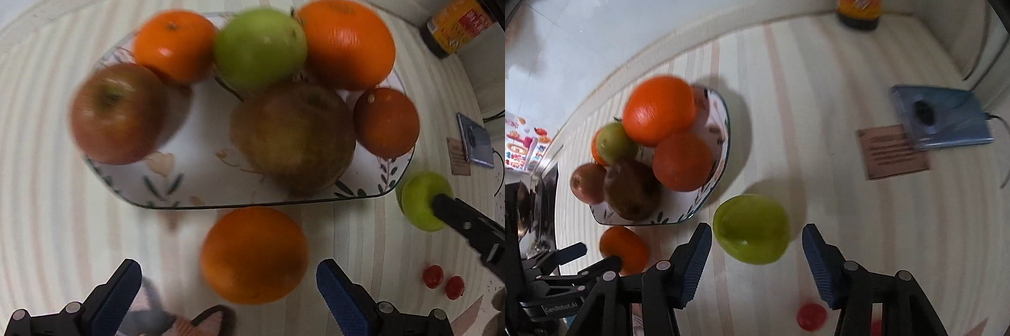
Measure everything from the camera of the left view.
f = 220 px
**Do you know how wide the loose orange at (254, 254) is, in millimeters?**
62

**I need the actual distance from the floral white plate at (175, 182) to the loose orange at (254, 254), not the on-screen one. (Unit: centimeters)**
7.5

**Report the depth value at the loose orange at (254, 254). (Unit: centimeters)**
10.7

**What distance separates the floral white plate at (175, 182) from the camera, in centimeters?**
14.8

